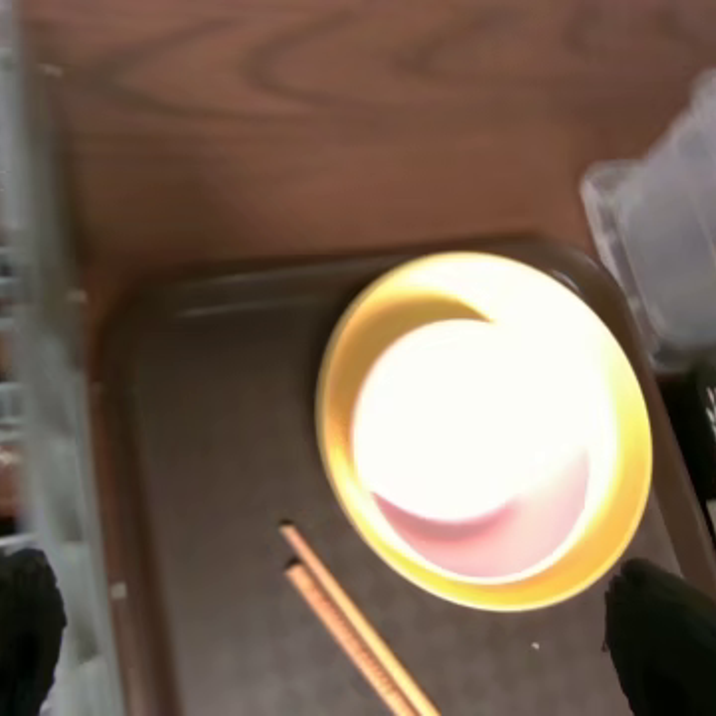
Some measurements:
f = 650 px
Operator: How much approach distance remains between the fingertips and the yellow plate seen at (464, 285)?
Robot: 269 mm
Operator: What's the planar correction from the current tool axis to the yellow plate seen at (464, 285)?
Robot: 71 mm to the right and 49 mm down
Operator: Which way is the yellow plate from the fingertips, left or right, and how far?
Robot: 71 mm to the right
